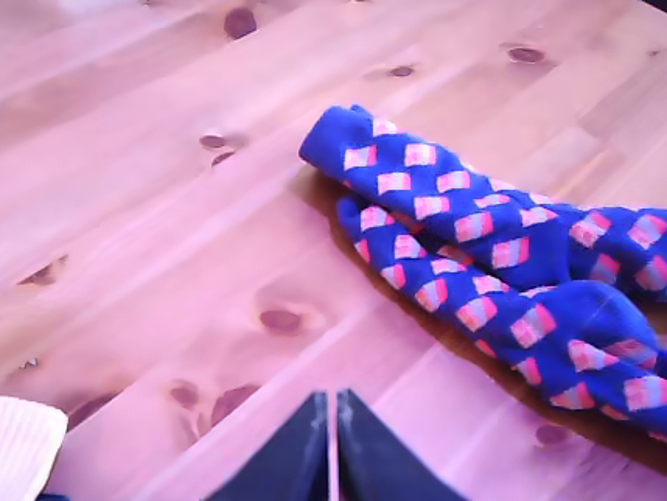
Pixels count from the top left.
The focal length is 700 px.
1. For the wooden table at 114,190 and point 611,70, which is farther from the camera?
point 611,70
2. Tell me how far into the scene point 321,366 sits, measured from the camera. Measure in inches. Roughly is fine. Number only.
15
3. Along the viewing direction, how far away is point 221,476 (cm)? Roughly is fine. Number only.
33
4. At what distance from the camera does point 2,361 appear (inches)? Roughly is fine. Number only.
14
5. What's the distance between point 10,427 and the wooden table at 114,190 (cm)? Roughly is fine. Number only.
18
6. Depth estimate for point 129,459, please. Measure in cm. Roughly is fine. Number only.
33
